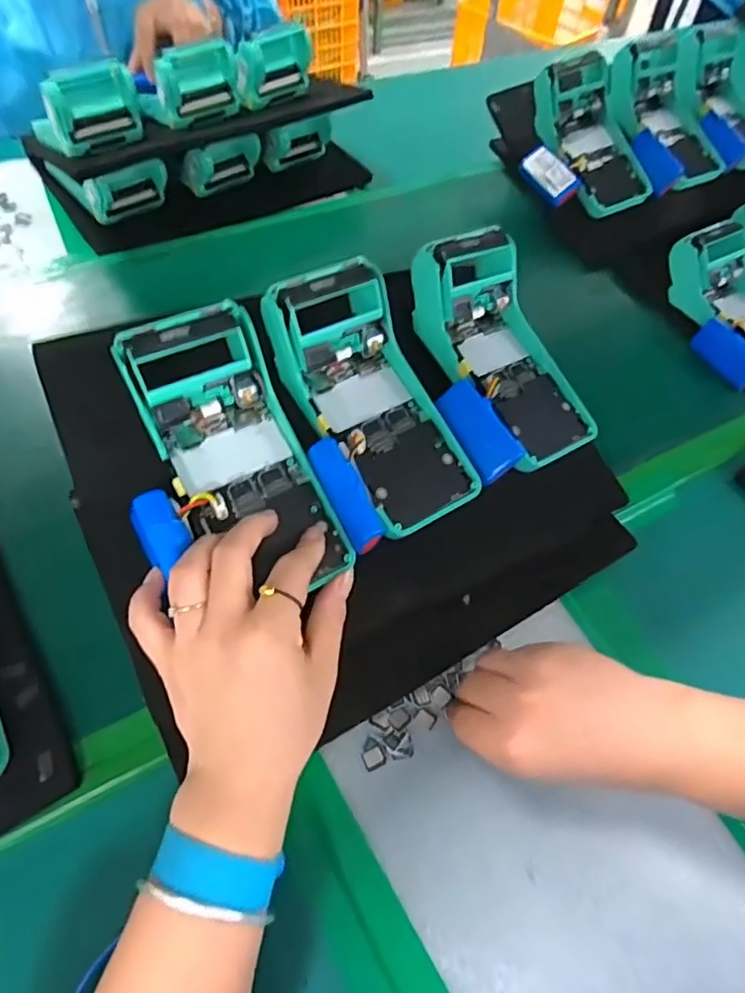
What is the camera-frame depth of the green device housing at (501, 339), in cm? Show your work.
Edges: (438, 240), (540, 468)
Physical size parallel to the image plane ≈ 17.7 cm
Size in pixels = √((540 - 438)² + (468 - 240)²) = 250 px
Focal length ≈ 560 px
Distance = focal length · physical size / size in pixels = 560 · 17.7 / 250 = 39.6 cm
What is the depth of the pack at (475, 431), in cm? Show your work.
Edges: (449, 388), (508, 472)
Physical size parallel to the image plane ≈ 6.9 cm
Size in pixels = √((508 - 449)² + (472 - 388)²) = 103 px
Distance = focal length · physical size / size in pixels = 560 · 6.9 / 103 = 37.5 cm
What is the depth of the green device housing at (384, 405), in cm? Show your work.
Edges: (299, 275), (422, 528)
Physical size parallel to the image plane ≈ 18.1 cm
Size in pixels = √((422 - 299)² + (528 - 275)²) = 281 px
Distance = focal length · physical size / size in pixels = 560 · 18.1 / 281 = 36.1 cm
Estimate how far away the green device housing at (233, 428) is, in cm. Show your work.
Edges: (188, 311), (311, 589)
Physical size parallel to the image plane ≈ 16.9 cm
Size in pixels = √((311 - 188)² + (589 - 311)²) = 304 px
Distance = focal length · physical size / size in pixels = 560 · 16.9 / 304 = 31.1 cm
